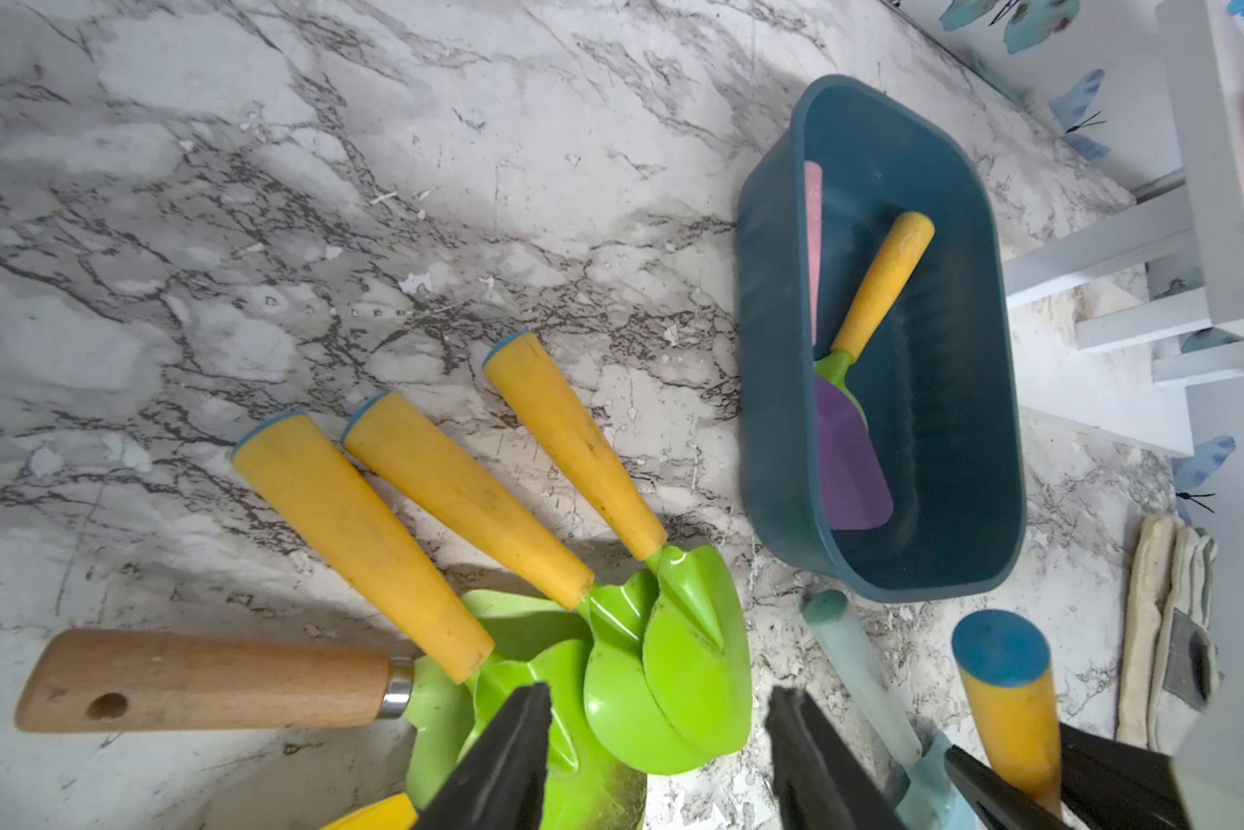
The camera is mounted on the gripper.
If a reach ended at the yellow handle at pixel (527, 377) instead of the light blue shovel at pixel (935, 812), which way must the arm go to fix it, left or right?
right
An instruction says 'move ___ from the yellow handle at pixel (527, 377) to reach the purple shovel at pixel (857, 499)' in the camera's view. Which word would make it wrong, left or right?
left
